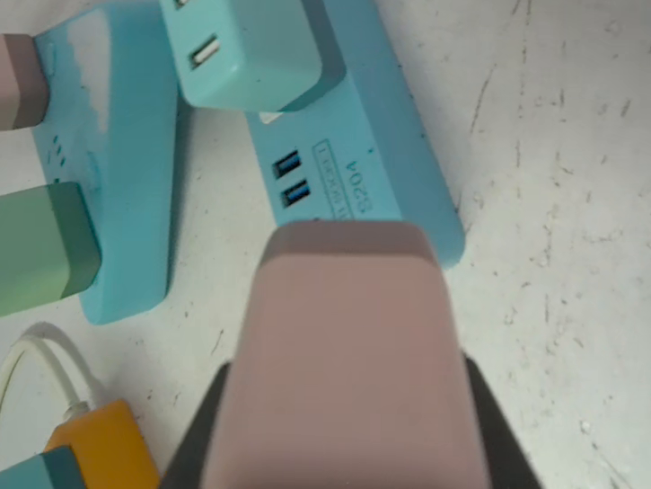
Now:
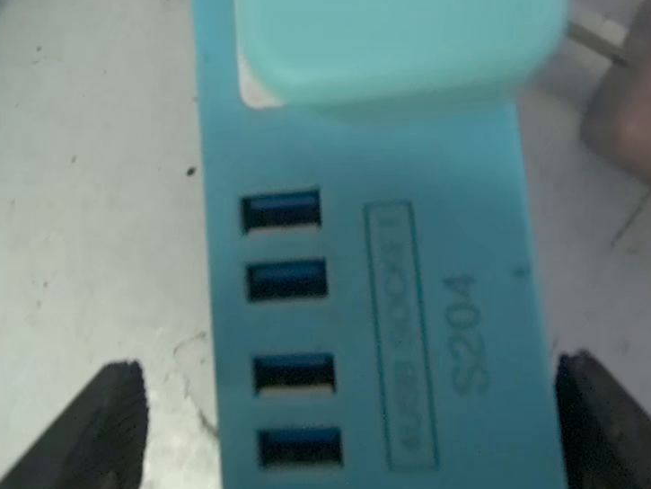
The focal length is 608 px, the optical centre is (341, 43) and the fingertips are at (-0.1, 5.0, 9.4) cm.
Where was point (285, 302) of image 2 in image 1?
[298, 202]
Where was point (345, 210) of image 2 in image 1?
[306, 153]
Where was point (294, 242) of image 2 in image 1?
[294, 175]
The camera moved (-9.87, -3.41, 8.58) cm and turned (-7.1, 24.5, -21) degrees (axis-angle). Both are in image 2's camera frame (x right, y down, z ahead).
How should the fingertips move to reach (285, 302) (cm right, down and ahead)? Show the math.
Match in image 1: (298, 202)
Lens distortion: small
Without the rotation = (298, 202) rotated by (7.1, -24.5, 21) degrees = (-30, 61)
Disparity in x = -30 - 285 = -315 px
Pixels from centre = -30 - 341 = -371 px
Depth = (focal length · move right - pixels from centre · move ahead) / disparity = (608 · (-9.87) - (-371) · 8.58) / (-315) = (-6000.96 - (-3183.18)) / (-315) = -2817.78 / (-315) = 8.9 cm
Right of the camera ≈ -0.8 cm
Down from the camera ≈ 3.6 cm
From the fingertips = (right, down, depth) - fingertips = (-0.8, 3.6, 8.9) - (-0.1, 5.0, 9.4) = (-0.7, -1.4, -0.5) cm
Between the fingers? maybe
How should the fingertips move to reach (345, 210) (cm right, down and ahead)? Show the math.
Match in image 1: (306, 153)
Lens distortion: small
Without the rotation = (306, 153) rotated by (7.1, -24.5, 21) degrees = (-1, 13)
Disparity in x = -1 - 345 = -346 px
Pixels from centre = -1 - 341 = -342 px
Depth = (focal length · move right - pixels from centre · move ahead) / disparity = (608 · (-9.87) - (-342) · 8.58) / (-346) = (-6000.96 - (-2934.36)) / (-346) = -3066.6 / (-346) = 8.9 cm
Right of the camera = (x - centre x) · depth / focal length = (345 - 341) · 8.9 / 608 = 0.1 cm
Down from the camera = (y - centre y) · depth / focal length = (210 - 43) · 8.9 / 608 = 2.4 cm
From the fingertips = (right, down, depth) - fingertips = (0.1, 2.4, 8.9) - (-0.1, 5.0, 9.4) = (0.2, -2.6, -0.5) cm
Between the fingers? no
